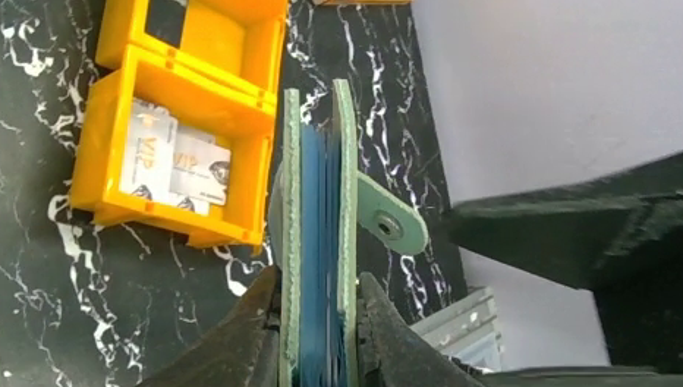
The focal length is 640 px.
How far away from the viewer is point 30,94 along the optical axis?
18.62 inches

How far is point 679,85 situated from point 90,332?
0.642 m

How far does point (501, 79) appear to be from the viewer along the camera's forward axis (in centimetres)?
82.7

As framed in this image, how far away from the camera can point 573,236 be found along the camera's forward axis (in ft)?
0.626

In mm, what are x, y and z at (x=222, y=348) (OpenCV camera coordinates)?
(-18, 23, 93)

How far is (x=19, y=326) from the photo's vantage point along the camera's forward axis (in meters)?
0.444

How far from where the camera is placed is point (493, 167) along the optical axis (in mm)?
852

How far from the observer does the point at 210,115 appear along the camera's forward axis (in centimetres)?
54.7

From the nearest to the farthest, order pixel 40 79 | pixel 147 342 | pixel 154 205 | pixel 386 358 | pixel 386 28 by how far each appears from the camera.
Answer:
pixel 386 358 → pixel 154 205 → pixel 40 79 → pixel 147 342 → pixel 386 28

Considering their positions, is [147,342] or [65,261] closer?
[65,261]

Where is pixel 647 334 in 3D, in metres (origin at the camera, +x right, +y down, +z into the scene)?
(0.098, 0.045, 0.204)

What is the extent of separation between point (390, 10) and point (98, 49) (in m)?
0.433

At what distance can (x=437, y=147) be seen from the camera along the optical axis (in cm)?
86.9

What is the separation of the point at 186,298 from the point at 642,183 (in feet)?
1.443

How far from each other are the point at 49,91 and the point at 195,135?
0.132 m

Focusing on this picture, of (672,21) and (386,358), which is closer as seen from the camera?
(386,358)

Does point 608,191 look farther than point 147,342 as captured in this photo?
No

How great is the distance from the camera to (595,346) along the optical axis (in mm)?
816

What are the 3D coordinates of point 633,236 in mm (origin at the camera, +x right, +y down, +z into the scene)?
(88, 13, 191)

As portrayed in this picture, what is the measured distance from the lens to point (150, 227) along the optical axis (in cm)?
53.2

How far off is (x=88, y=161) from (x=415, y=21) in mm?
561

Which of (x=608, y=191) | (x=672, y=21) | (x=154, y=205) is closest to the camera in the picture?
(x=608, y=191)
